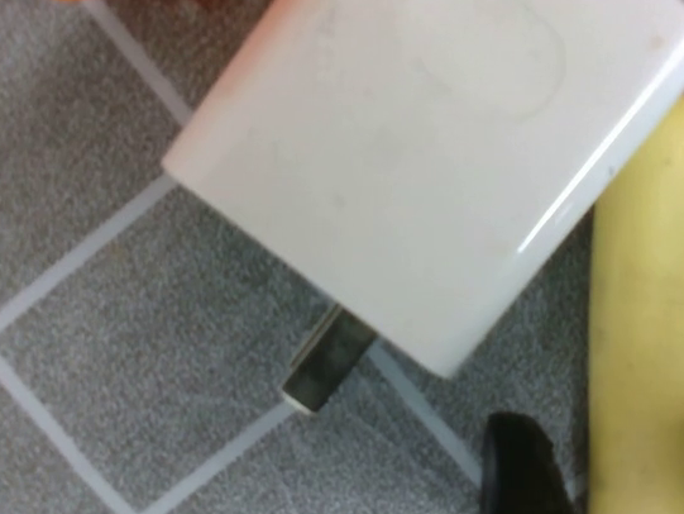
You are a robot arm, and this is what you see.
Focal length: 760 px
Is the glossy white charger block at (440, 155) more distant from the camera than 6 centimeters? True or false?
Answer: True.
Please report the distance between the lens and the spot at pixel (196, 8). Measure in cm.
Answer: I'd estimate 11 centimeters.
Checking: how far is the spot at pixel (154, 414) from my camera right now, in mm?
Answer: About 120 millimeters.
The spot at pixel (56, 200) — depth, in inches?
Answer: Depth: 5 inches.
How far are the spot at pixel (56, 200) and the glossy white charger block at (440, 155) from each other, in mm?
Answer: Best guess: 62 millimeters.
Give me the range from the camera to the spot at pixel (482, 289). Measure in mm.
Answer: Looks like 90 millimeters.
